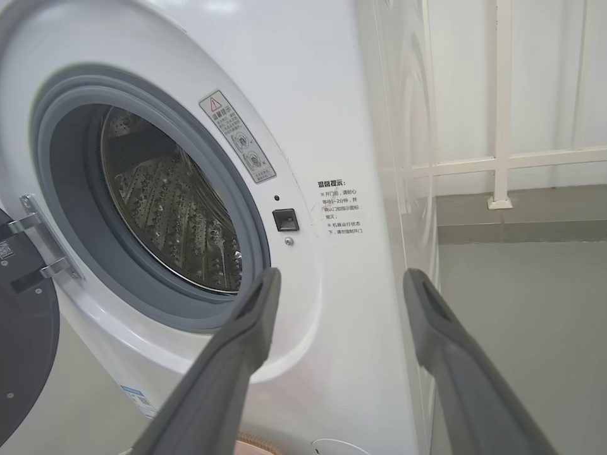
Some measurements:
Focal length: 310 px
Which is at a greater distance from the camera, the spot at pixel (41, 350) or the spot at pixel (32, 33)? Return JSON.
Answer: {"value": "spot at pixel (41, 350)"}
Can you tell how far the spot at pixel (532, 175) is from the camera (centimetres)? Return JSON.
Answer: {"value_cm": 93}
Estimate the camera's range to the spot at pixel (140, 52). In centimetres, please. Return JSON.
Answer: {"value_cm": 27}
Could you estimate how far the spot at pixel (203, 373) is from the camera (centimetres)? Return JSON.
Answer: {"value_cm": 7}
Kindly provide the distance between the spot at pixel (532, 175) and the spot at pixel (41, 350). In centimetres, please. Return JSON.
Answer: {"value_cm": 127}
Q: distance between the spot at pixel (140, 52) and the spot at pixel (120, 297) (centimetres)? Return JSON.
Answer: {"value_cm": 36}
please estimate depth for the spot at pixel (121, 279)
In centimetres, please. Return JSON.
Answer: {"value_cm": 48}
